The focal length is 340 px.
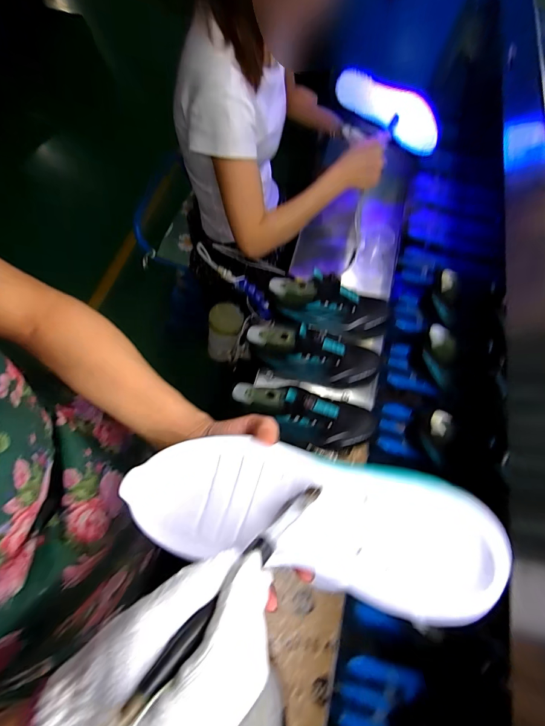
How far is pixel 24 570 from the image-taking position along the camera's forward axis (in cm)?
23.6

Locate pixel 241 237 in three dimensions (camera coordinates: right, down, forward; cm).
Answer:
(-6.2, -25.7, 69.5)

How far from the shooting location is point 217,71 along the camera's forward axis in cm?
53.1

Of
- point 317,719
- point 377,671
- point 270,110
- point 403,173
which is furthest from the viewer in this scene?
point 403,173

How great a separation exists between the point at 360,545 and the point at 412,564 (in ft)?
0.12

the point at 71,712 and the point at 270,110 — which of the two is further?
the point at 270,110

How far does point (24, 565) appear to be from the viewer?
0.24m

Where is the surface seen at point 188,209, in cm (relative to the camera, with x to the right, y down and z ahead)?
(-27.2, -49.9, 110.6)

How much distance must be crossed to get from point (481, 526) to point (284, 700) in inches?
17.89

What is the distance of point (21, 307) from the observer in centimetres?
30.9

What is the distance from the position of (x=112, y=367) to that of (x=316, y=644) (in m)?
0.50

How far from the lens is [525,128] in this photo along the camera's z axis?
614 millimetres

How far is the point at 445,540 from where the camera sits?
0.754ft

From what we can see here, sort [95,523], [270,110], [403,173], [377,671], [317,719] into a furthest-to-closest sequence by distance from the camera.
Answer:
[403,173] > [270,110] > [377,671] > [317,719] > [95,523]

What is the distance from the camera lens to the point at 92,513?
0.32m

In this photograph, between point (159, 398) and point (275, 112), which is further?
point (275, 112)

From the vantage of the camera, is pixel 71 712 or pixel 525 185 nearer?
pixel 71 712

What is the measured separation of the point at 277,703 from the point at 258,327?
54.8 centimetres

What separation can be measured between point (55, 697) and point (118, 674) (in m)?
0.05

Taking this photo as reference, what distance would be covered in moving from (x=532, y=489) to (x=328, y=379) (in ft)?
1.13

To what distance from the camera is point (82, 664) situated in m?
0.20

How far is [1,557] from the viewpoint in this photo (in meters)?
0.21

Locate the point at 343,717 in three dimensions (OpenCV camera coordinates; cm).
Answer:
(10.5, 52.6, 50.6)
